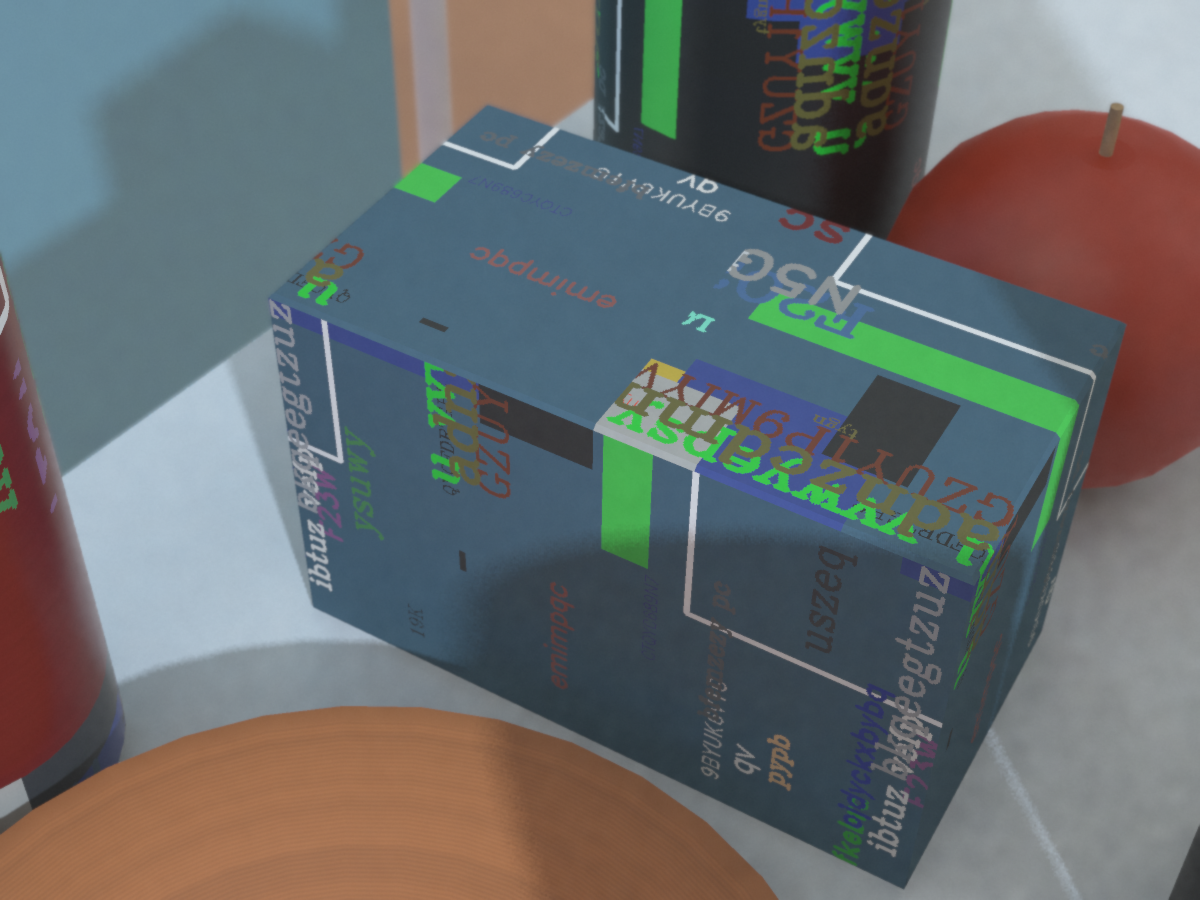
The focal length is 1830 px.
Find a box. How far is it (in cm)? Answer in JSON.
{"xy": [690, 472], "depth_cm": 26.9}
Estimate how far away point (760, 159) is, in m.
0.366
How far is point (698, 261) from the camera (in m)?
0.303
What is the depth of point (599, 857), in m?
0.293
